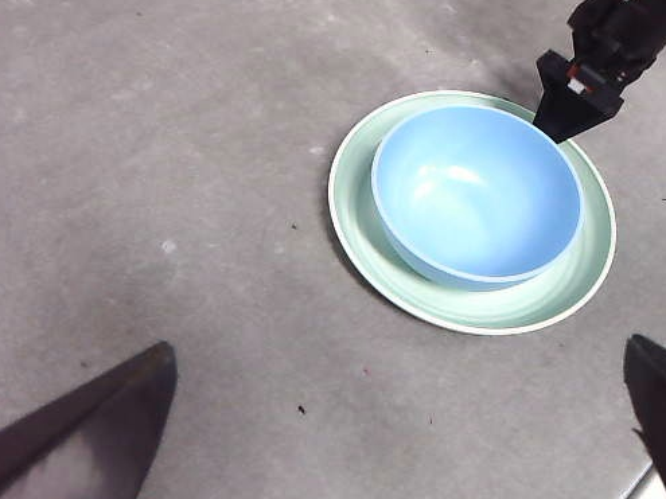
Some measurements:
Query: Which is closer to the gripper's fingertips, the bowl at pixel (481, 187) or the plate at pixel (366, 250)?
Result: The plate.
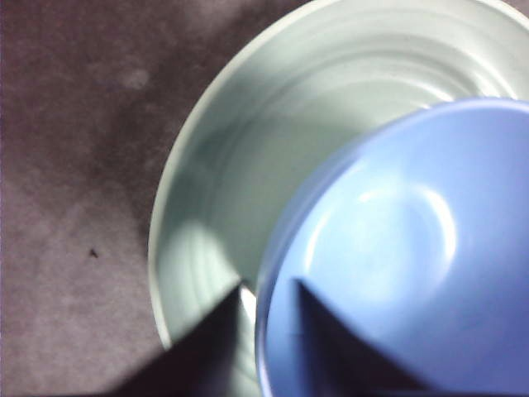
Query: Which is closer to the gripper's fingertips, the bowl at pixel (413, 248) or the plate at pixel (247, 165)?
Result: The plate.
